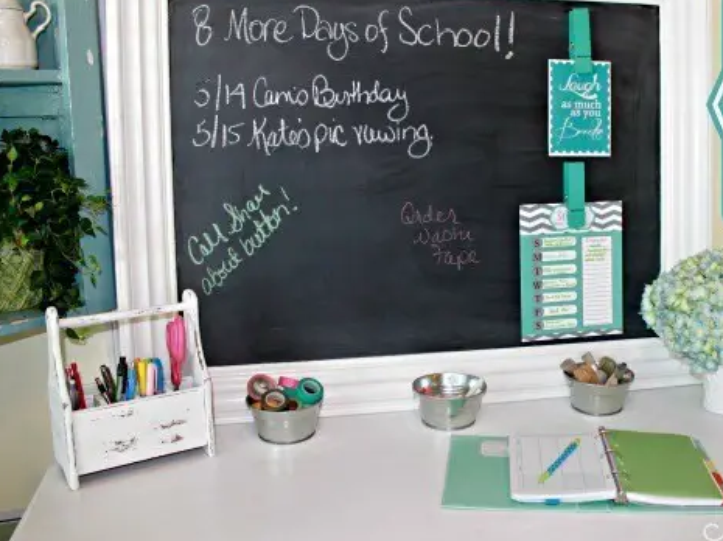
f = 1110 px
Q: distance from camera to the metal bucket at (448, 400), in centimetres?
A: 172.3 cm
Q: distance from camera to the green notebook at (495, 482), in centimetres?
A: 157.5 cm
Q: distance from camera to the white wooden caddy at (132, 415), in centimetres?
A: 159.0 cm
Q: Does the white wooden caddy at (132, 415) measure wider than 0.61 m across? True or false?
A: false
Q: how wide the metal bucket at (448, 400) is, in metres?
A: 0.103 m
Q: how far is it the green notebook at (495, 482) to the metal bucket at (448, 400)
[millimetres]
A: 189 mm
